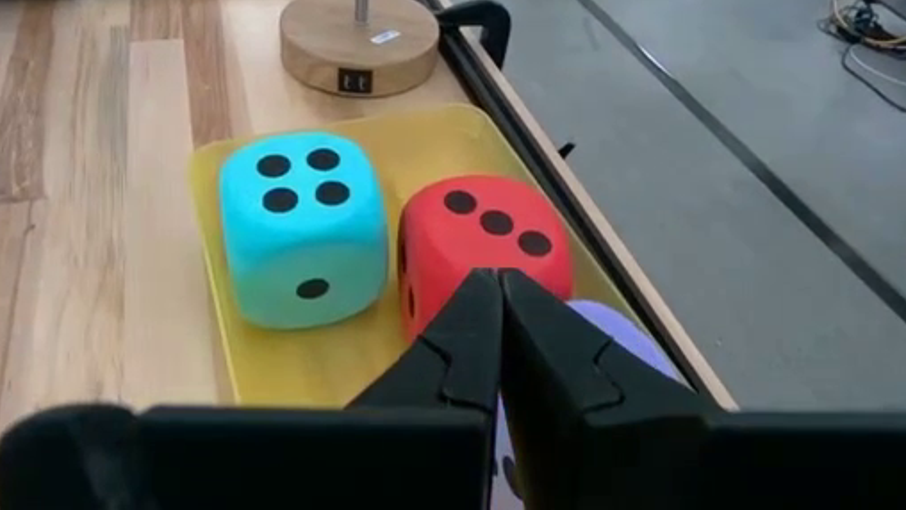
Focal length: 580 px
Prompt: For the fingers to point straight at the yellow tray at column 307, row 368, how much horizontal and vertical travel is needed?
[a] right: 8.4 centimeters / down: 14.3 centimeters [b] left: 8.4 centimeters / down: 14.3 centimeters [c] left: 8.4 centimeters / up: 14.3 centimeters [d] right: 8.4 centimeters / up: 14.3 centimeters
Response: b

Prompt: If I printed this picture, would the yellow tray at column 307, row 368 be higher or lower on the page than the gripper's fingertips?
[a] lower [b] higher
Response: a

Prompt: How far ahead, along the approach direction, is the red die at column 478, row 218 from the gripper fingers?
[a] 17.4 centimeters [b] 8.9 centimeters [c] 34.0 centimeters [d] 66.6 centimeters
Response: a

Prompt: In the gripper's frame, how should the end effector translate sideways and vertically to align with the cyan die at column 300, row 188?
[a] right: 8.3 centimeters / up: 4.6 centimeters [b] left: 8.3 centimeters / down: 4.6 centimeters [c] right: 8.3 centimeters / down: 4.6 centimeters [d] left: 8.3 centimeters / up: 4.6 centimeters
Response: b

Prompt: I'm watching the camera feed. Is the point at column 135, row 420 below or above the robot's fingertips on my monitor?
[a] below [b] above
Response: a

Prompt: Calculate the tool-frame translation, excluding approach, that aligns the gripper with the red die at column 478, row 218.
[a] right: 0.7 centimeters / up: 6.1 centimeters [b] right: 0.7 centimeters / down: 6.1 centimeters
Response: b

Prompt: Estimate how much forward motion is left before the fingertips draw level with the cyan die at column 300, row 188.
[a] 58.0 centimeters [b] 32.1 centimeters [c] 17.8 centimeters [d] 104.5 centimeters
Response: c

